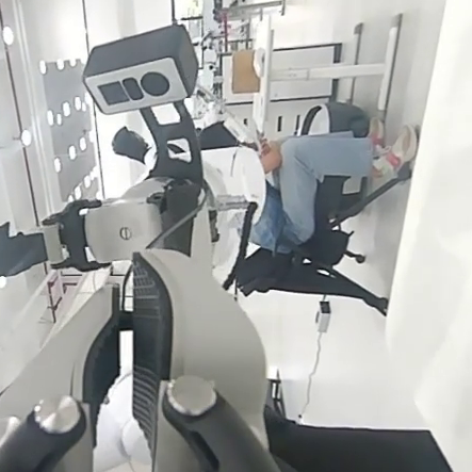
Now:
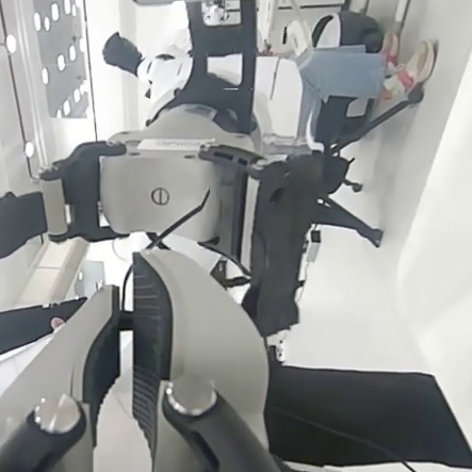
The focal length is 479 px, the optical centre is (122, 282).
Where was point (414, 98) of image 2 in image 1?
[404, 176]
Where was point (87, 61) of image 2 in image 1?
[97, 150]
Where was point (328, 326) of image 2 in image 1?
[343, 396]
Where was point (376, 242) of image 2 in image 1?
[383, 310]
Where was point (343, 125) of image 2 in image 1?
[340, 201]
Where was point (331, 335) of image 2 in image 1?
[347, 405]
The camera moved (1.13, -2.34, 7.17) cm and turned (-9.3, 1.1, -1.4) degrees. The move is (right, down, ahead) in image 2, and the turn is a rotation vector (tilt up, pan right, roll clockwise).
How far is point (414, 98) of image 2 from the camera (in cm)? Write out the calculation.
In image 1: (404, 176)
Lens distortion: small
With the camera's turn undone = (404, 176) rotated by (9.3, -1.1, 1.4) degrees = (409, 100)
Parallax in x = 409 − 414 = -5 px, too small to triangulate
Depth ≈ 207.0 cm
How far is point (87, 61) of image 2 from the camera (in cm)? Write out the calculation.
In image 1: (97, 150)
Lens distortion: small
With the camera's turn undone = (97, 150) rotated by (9.3, -1.1, 1.4) degrees = (90, 61)
Parallax in x = 90 − 87 = 3 px, too small to triangulate
Depth ≈ 630.3 cm
